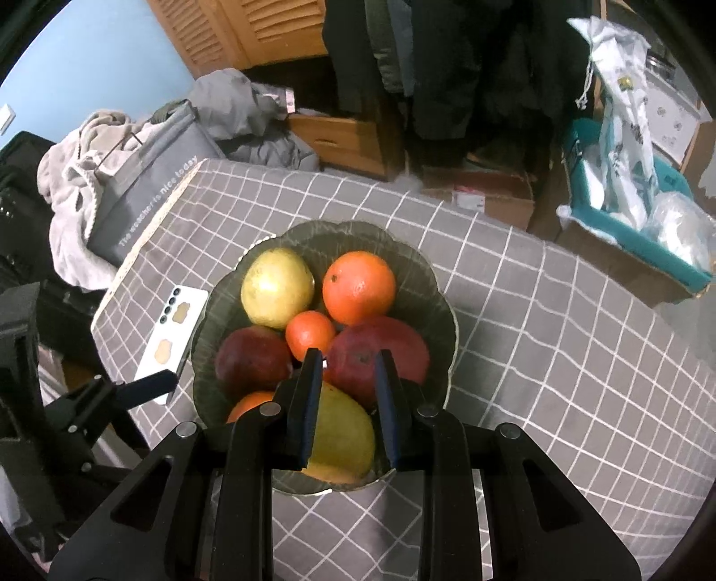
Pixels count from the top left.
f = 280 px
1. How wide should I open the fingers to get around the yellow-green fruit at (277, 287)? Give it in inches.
3 inches
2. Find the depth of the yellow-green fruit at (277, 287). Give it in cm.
24 centimetres
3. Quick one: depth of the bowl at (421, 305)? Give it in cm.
23 centimetres
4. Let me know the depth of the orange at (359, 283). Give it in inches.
9 inches
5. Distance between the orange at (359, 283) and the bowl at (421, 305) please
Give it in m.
0.06 metres
